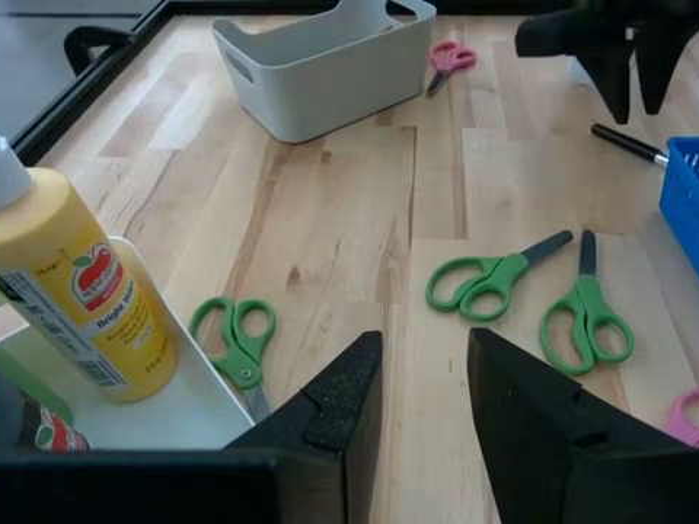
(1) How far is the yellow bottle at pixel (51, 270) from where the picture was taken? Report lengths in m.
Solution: About 0.20 m
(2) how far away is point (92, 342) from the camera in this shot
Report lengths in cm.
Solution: About 24 cm
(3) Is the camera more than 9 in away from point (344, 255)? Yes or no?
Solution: Yes
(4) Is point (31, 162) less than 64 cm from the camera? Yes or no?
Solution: Yes
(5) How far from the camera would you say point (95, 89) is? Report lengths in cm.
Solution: About 55 cm
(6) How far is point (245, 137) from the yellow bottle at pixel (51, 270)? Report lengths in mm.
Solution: About 301 mm
